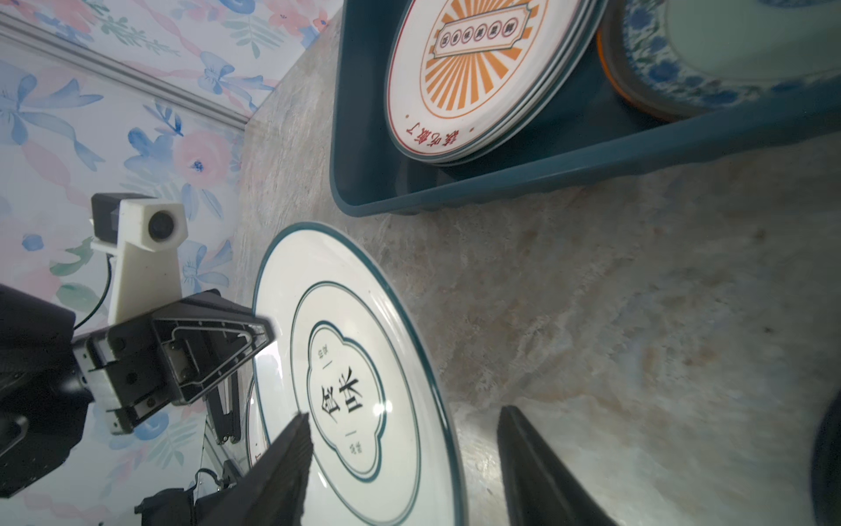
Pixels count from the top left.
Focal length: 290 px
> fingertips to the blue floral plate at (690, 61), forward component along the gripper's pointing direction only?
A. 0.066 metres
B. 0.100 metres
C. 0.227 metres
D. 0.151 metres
B.
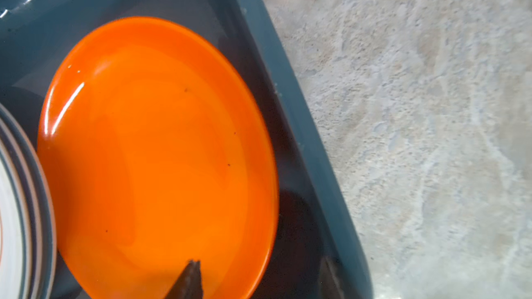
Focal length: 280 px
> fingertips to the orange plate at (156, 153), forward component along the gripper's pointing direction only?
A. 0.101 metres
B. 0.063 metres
B.
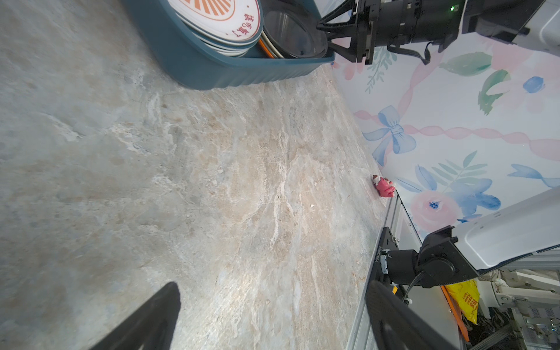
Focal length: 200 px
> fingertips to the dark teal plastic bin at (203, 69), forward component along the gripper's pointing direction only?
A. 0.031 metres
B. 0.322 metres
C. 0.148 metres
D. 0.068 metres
C.
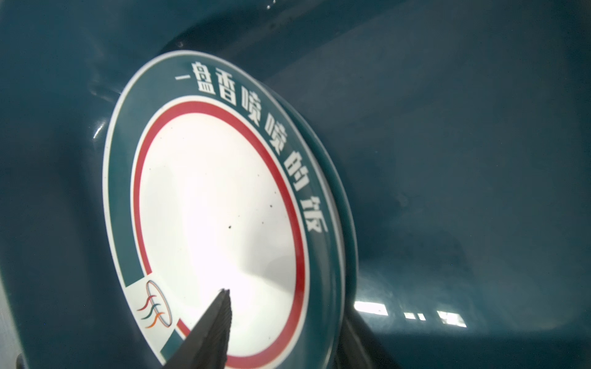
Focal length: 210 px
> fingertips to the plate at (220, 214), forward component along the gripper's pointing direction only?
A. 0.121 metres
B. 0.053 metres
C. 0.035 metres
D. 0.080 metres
C.
